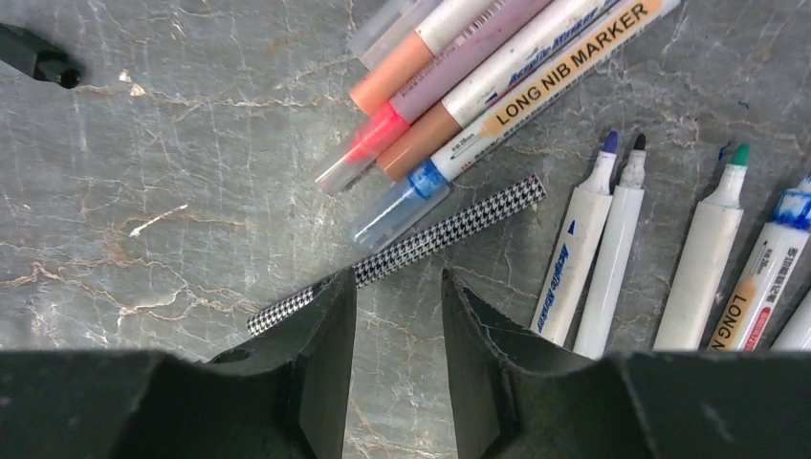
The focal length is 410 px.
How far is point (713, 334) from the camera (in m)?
0.141
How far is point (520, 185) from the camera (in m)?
0.147
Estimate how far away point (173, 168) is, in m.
0.170
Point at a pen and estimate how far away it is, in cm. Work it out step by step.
Position in the image: (583, 222)
Edge pixels: (561, 230), (597, 241)
Span in pixels = sqrt((597 - 561)^2 + (241 - 230)^2) = 38 px
Physical span: about 1.2 cm
Depth = focal length * physical span / span in pixels = 410 * 1.2 / 38 = 12.9 cm
